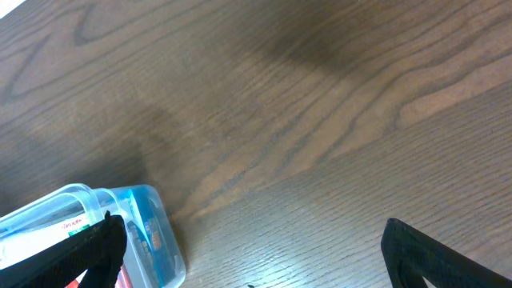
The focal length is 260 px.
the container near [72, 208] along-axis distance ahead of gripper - 10 cm
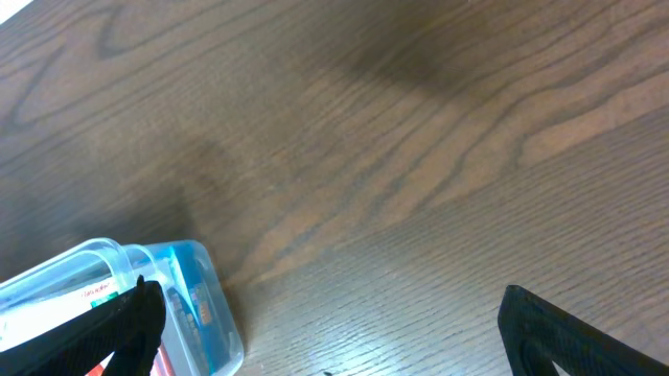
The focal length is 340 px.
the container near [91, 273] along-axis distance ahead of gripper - 10 cm
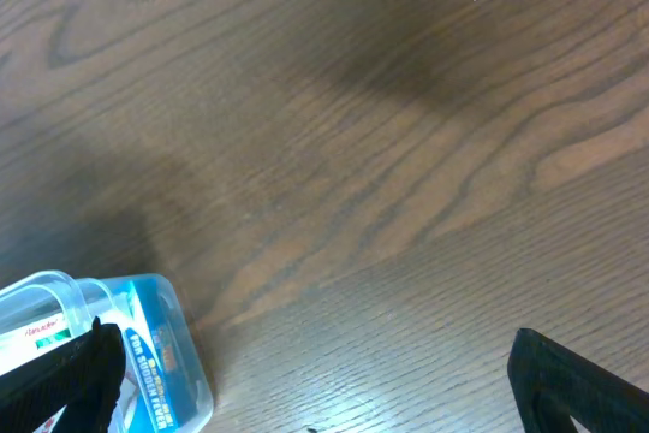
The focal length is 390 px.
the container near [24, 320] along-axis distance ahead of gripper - 10 cm
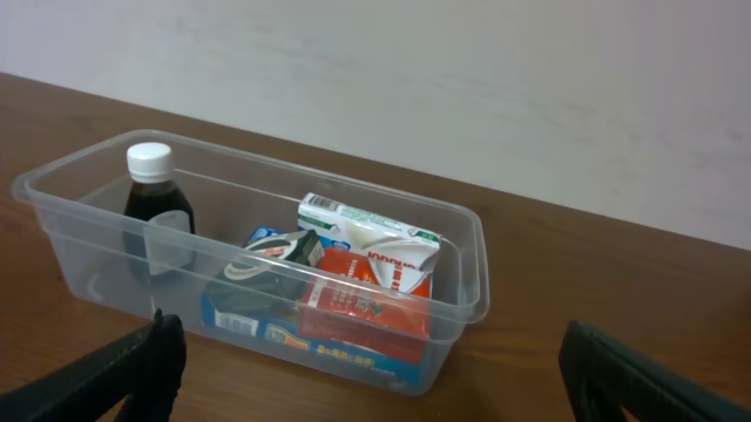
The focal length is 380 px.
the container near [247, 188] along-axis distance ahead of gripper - 25 cm
